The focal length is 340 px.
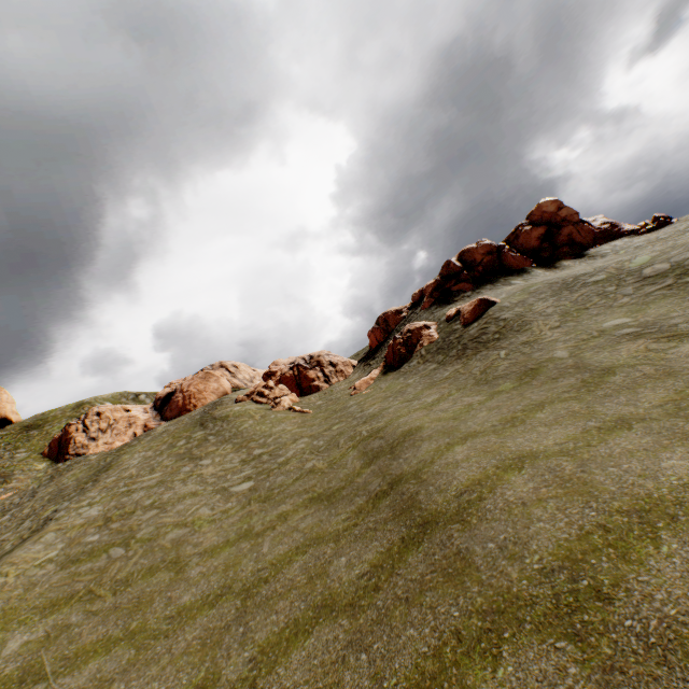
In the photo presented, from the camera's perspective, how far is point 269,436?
25.8 metres

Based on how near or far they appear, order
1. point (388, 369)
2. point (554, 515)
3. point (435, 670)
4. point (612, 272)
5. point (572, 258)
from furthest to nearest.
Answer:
1. point (572, 258)
2. point (388, 369)
3. point (612, 272)
4. point (554, 515)
5. point (435, 670)

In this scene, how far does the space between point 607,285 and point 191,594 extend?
25548 millimetres

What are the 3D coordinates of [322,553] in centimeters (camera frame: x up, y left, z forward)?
(-608, 64, 1000)

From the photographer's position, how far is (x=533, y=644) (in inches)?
187

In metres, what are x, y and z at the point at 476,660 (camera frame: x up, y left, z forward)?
(-4.50, -1.88, 4.91)

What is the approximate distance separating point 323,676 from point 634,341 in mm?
15580

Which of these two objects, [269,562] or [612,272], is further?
[612,272]

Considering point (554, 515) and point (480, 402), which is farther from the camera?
point (480, 402)

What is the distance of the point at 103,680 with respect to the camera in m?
8.75

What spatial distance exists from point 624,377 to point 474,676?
10.9m

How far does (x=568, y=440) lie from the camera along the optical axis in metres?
9.00

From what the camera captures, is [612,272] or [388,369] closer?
[612,272]

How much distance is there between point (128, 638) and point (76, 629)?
283 cm

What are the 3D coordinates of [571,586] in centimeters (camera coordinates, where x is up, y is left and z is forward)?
(-363, -341, 518)

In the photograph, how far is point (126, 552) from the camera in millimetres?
15133

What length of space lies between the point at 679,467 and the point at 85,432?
181 ft

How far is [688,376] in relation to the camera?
1014cm

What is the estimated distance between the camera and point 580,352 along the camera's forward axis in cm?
1504

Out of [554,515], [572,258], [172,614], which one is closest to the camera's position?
[554,515]

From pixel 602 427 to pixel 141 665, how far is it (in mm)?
13478

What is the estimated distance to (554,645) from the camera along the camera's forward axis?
181 inches

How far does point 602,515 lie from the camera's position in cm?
607
